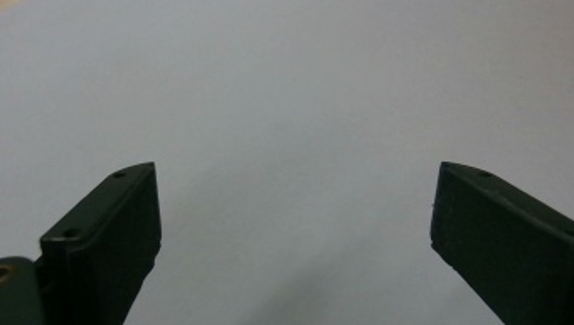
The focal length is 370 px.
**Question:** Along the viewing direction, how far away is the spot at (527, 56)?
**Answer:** 0.212 m.

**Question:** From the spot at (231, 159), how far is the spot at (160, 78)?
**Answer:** 0.085 m.

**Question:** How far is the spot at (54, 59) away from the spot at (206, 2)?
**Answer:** 0.119 m.

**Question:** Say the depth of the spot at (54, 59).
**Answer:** 0.251 m.

